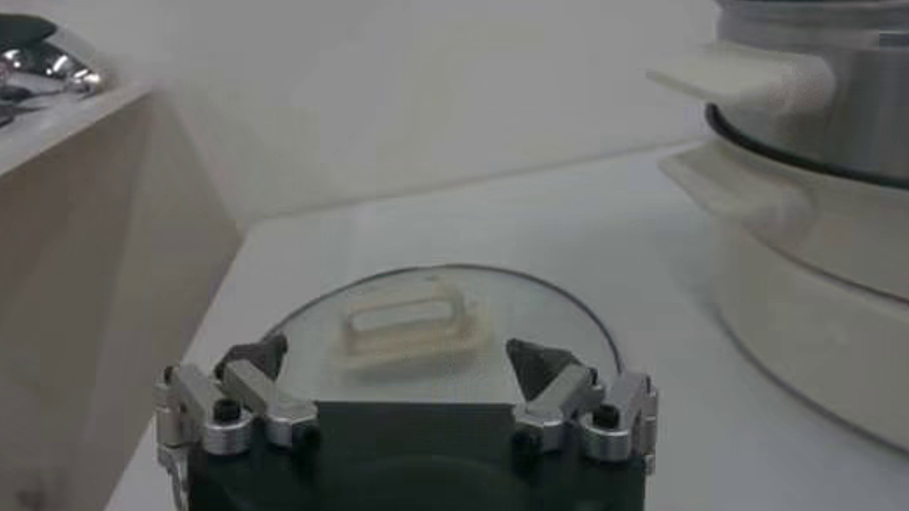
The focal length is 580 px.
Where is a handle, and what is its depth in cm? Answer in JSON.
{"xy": [778, 83], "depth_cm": 24.6}
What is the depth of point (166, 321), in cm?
81.1
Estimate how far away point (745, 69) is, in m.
0.263
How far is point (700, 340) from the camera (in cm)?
38.6
